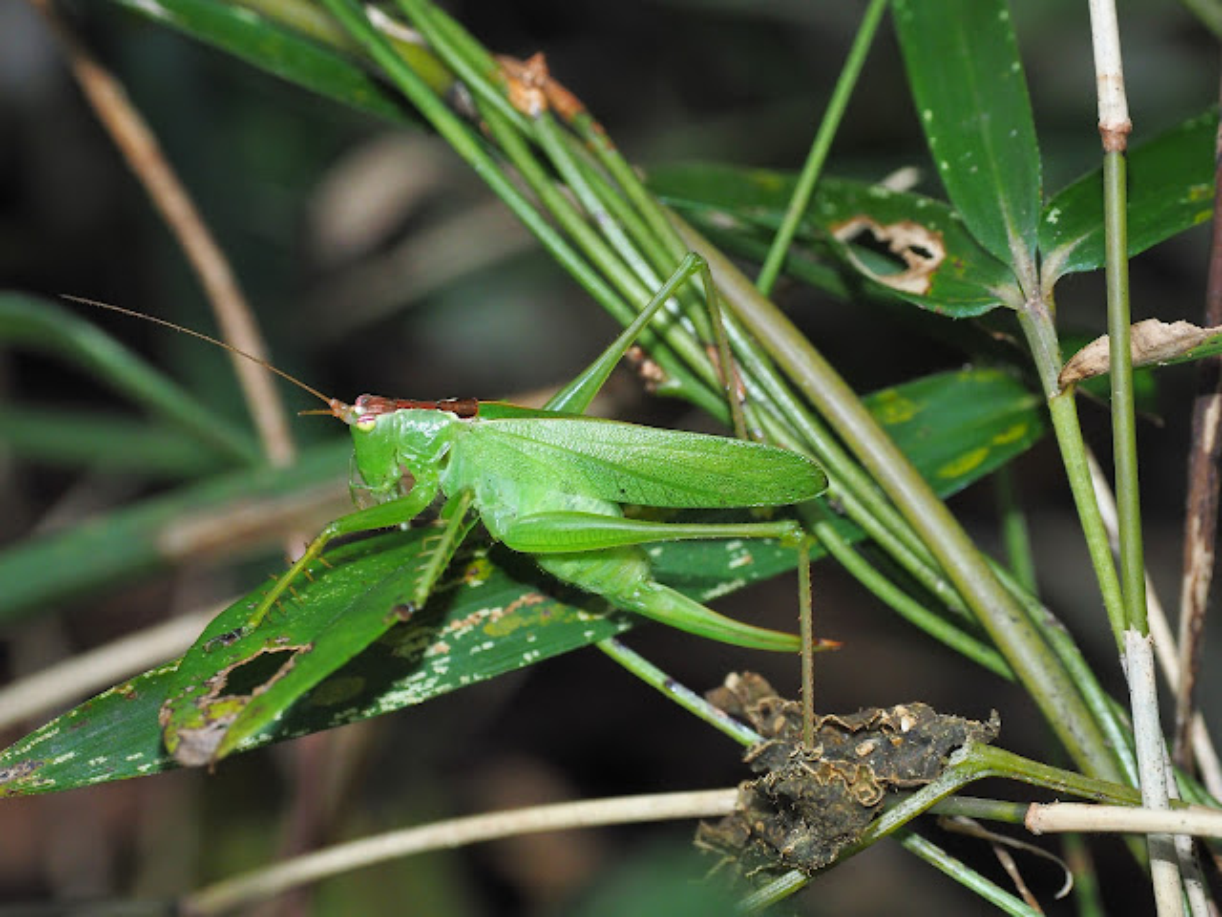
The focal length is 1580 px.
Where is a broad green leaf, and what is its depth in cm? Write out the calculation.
Pixel: (852, 230)
Edges: (653, 169), (1012, 283)
Span in the image = √((1012 - 653)² + (283 - 169)²) = 377 px
True span ≈ 2.9 cm
Distance from the camera = focal length × true span / span in the image = 1580 × 2.9 / 377 = 12.2 cm
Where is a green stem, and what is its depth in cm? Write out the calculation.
Pixel: (925, 520)
Edges: (688, 230), (1119, 776)
Span in the image = √((1119 - 688)² + (776 - 230)²) = 696 px
True span ≈ 4.5 cm
Distance from the camera = focal length × true span / span in the image = 1580 × 4.5 / 696 = 10.2 cm
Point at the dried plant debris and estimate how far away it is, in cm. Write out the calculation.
Pixel: (825, 776)
Edges: (695, 837), (993, 715)
Span in the image = √((993 - 695)² + (837 - 715)²) = 322 px
True span ≈ 1.9 cm
Distance from the camera = focal length × true span / span in the image = 1580 × 1.9 / 322 = 9.3 cm
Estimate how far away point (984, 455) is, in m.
0.116
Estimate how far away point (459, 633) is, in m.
0.104
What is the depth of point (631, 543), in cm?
10.6
